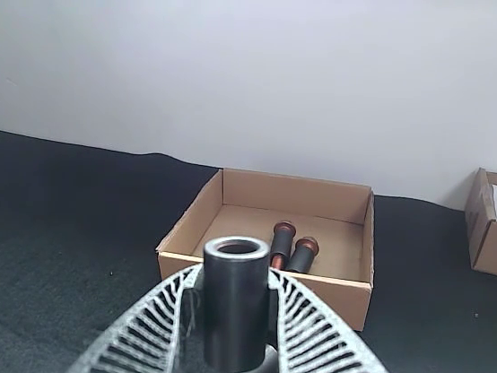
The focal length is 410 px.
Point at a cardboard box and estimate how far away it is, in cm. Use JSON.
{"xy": [241, 202], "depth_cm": 43.3}
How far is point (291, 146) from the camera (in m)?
0.477
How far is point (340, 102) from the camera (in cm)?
43.5
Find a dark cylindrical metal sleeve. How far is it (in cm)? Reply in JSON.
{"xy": [235, 286], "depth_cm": 11.5}
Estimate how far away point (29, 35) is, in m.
0.533
